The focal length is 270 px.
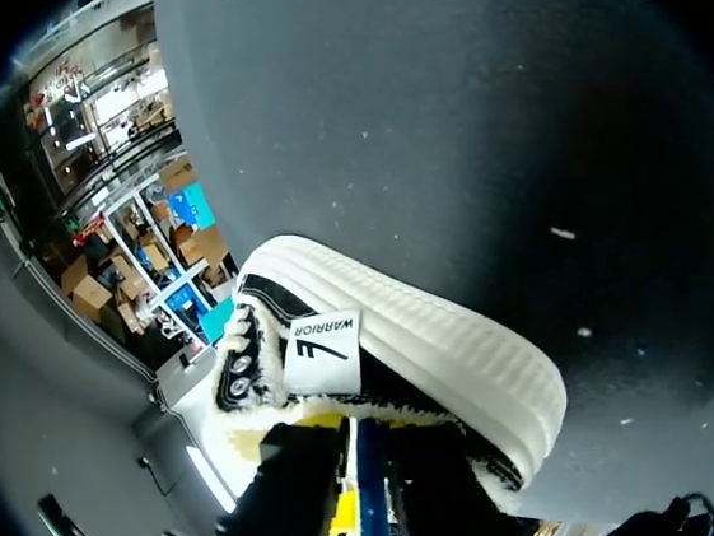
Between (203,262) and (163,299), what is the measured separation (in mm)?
649

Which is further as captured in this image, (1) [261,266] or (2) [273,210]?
(2) [273,210]

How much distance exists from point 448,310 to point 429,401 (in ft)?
0.12

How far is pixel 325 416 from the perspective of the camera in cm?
8.7

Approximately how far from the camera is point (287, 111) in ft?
0.36

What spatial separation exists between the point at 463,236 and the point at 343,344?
6.4cm

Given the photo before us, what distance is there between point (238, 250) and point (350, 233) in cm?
36.4

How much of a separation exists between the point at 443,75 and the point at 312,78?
56 millimetres

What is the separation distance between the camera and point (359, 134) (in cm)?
8.7

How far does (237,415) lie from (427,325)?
0.09 meters

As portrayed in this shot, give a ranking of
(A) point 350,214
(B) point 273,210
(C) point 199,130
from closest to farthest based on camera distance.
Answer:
(A) point 350,214 → (B) point 273,210 → (C) point 199,130

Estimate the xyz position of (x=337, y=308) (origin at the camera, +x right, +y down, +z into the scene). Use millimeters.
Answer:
(-9, 19, 122)

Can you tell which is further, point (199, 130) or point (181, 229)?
point (181, 229)

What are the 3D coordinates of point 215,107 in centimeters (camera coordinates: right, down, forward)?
(-11.3, -13.3, 16.6)

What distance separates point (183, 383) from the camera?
322.4 cm

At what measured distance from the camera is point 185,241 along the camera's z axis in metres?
2.39

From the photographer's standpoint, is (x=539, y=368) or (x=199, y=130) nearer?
(x=539, y=368)

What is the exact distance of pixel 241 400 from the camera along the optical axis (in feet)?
0.34

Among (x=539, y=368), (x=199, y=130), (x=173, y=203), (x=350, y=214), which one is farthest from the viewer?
(x=173, y=203)

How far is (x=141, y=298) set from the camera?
2.33 metres

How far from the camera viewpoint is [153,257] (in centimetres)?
206.0

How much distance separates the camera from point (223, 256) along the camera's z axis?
150.7 centimetres

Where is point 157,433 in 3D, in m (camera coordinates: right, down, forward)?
(-3.089, 2.389, 2.614)
